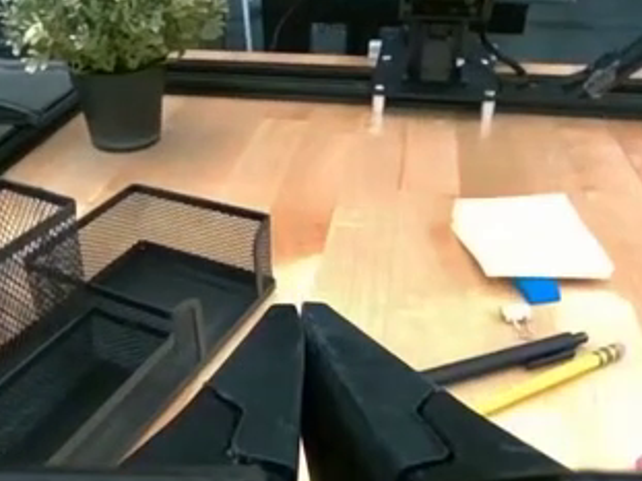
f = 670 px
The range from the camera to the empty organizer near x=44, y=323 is 32.7 cm.
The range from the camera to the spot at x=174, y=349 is 31.9 cm.
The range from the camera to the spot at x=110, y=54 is 50.9 cm.
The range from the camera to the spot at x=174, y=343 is 31.8 cm.
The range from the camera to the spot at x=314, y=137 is 62.4 cm.
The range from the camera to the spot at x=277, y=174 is 55.4 cm.
